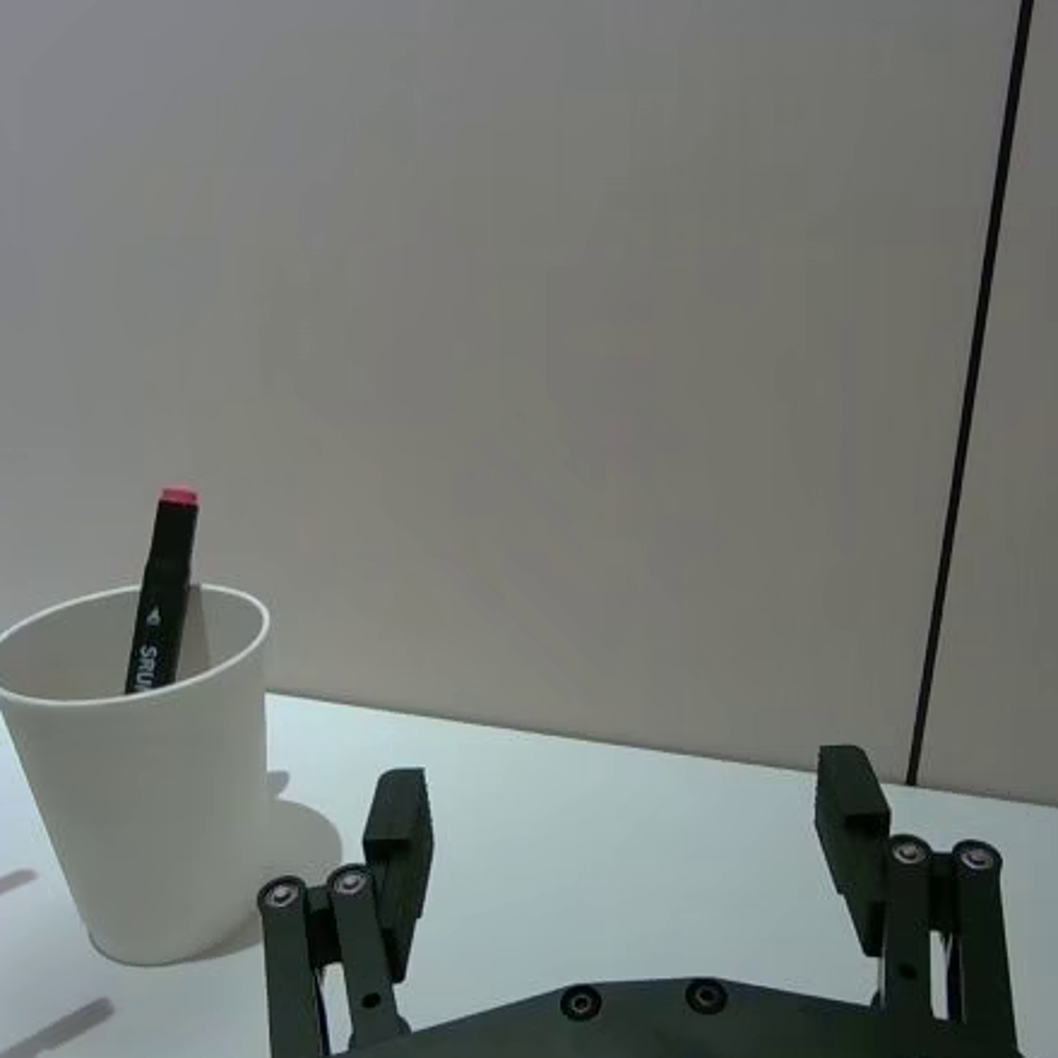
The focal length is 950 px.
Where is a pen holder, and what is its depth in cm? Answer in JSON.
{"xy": [138, 816], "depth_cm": 30.2}
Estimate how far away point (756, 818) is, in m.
0.408
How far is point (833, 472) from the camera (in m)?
0.387
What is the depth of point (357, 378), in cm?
42.3
